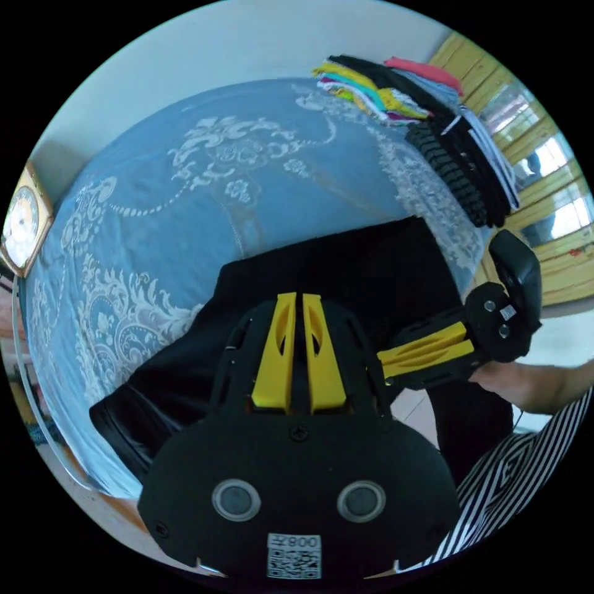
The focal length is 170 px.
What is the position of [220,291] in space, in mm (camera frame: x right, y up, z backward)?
(-109, 15, -228)

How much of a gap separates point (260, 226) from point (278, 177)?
0.116 metres

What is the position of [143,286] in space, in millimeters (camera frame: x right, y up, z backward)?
(-258, 26, -218)

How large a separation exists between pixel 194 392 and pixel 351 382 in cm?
22.8

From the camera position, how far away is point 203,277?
238 mm

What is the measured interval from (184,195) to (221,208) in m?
0.092

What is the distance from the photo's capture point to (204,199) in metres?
0.250

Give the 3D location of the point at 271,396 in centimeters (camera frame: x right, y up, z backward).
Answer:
(-1.1, -3.7, -6.2)

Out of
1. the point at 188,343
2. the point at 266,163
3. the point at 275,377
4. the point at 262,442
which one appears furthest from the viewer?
the point at 266,163

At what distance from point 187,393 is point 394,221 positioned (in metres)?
0.461

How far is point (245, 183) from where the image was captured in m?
0.265

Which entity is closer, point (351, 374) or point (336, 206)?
point (351, 374)

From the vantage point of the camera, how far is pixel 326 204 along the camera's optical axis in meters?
0.281

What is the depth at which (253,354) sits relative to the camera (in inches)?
3.08

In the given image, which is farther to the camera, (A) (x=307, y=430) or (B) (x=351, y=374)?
(B) (x=351, y=374)

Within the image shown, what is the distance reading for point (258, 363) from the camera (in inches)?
2.94

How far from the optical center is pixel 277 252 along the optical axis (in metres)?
0.250

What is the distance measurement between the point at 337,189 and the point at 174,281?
1.089ft

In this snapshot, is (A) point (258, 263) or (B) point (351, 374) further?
(A) point (258, 263)

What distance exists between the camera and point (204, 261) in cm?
24.1

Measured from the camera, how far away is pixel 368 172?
1.011 ft

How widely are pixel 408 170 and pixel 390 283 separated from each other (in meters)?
0.375

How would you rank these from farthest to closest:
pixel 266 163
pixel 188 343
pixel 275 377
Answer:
pixel 266 163 > pixel 188 343 > pixel 275 377
